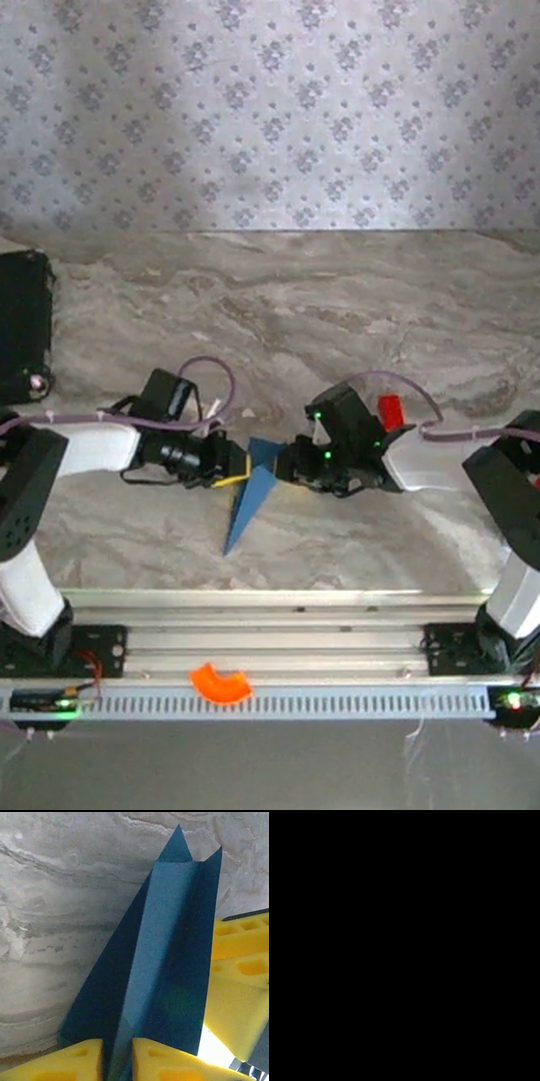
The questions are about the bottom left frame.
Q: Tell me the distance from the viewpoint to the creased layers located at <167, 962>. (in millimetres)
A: about 111 millimetres
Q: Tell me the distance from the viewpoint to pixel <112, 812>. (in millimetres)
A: about 85 millimetres
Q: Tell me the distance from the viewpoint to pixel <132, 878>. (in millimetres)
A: about 100 millimetres
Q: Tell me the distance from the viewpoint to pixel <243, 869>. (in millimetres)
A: about 183 millimetres
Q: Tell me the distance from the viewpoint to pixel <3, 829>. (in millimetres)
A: about 61 millimetres
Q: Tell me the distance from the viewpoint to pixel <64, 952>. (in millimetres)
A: about 84 millimetres
